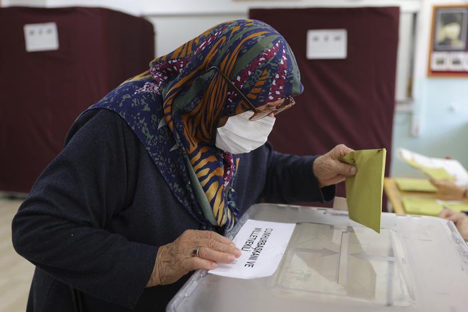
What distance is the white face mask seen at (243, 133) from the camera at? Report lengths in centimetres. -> 114.2
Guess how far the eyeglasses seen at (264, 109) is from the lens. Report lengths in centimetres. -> 109.7
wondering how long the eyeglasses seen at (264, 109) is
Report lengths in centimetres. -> 15.1
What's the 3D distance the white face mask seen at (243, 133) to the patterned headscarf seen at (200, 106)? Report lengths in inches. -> 3.8
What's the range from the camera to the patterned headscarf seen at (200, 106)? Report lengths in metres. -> 1.099
